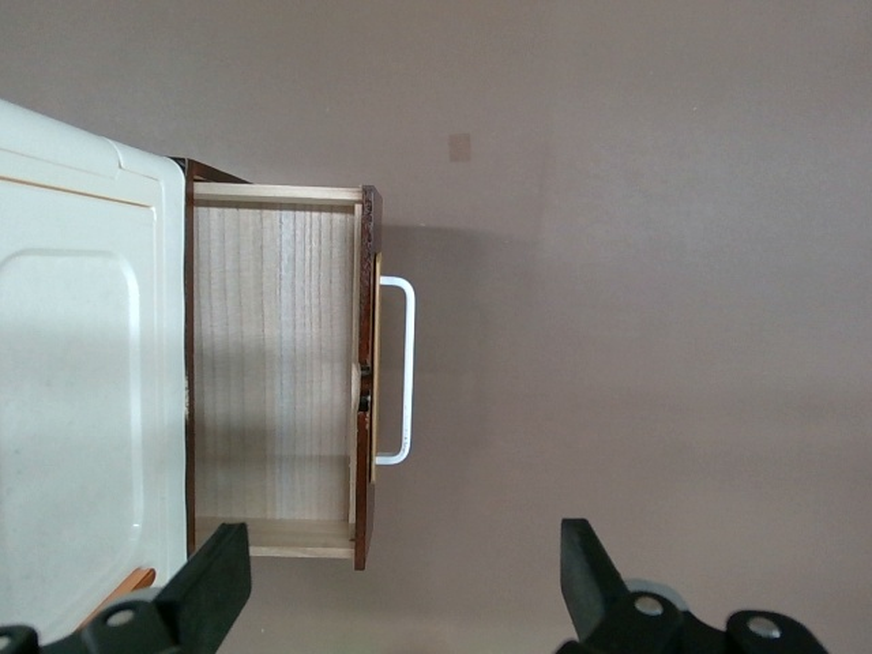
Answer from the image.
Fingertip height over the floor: 17.9 inches.
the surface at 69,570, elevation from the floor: 13.4 inches.
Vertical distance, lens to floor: 23.9 inches.
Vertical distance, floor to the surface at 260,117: 0.0 inches.
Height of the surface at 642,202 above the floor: 0.0 inches.
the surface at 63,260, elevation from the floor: 13.0 inches.
